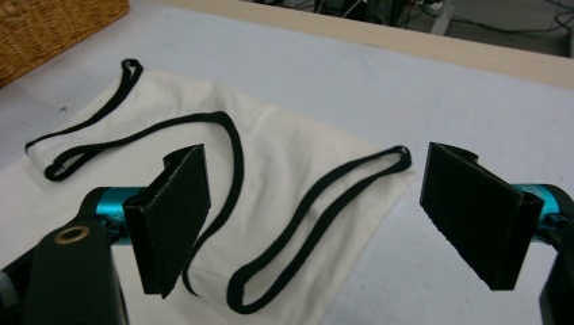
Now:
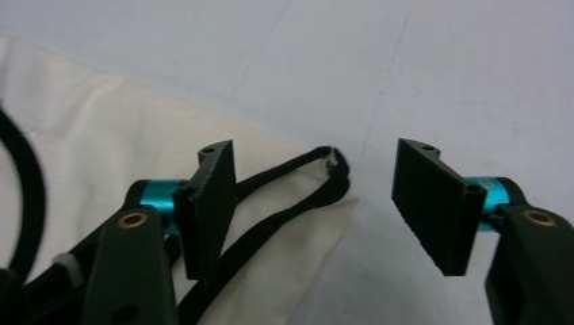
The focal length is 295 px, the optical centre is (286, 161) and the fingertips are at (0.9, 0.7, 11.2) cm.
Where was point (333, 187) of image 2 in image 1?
[402, 164]
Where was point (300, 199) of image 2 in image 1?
[381, 170]
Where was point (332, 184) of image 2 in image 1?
[400, 164]
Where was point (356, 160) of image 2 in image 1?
[415, 153]
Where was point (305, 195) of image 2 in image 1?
[384, 168]
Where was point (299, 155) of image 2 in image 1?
[381, 149]
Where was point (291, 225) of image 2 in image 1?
[376, 182]
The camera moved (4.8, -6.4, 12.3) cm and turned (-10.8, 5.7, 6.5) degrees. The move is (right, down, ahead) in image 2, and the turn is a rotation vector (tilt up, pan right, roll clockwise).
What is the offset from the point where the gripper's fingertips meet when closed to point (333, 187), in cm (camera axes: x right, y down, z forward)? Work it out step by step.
Match in image 1: (402, 164)
Lens distortion: small
With the camera's turn undone = (402, 164) rotated by (10.8, -5.7, -6.5) degrees = (368, 97)
Parallax in y = 97 - 187 = -90 px
Pixels from centre = 97 - 161 = -64 px
Depth = (focal length * move down - pixels from centre * move ahead) / parallax = (295 * (-6.4) - (-64) * 12.3) / (-90) = (-1888 - (-787.2)) / (-90) = -1100.8 / (-90) = 12.2 cm
Right of the camera = (x - centre x) * depth / focal length = (333 - 286) * 12.2 / 295 = 1.9 cm
Down from the camera = (y - centre y) * depth / focal length = (187 - 161) * 12.2 / 295 = 1.1 cm
Offset = (right, down, depth) - fingertips = (1.9, 1.1, 12.2) - (0.9, 0.7, 11.2) = (1.0, 0.4, 1.0) cm
If I closed now, would that point be between the fingertips? maybe
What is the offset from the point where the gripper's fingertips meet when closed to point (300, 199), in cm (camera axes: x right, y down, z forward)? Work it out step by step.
Match in image 1: (381, 170)
Lens distortion: small
With the camera's turn undone = (381, 170) rotated by (10.8, -5.7, -6.5) degrees = (348, 105)
Parallax in y = 105 - 199 = -94 px
Pixels from centre = 105 - 161 = -56 px
Depth = (focal length * move down - pixels from centre * move ahead) / parallax = (295 * (-6.4) - (-56) * 12.3) / (-94) = (-1888 - (-688.8)) / (-94) = -1199.2 / (-94) = 12.8 cm
Right of the camera = (x - centre x) * depth / focal length = (300 - 286) * 12.8 / 295 = 0.6 cm
Down from the camera = (y - centre y) * depth / focal length = (199 - 161) * 12.8 / 295 = 1.6 cm
Offset = (right, down, depth) - fingertips = (0.6, 1.6, 12.8) - (0.9, 0.7, 11.2) = (-0.3, 0.9, 1.6) cm
If I closed now, would that point be between the fingertips? maybe
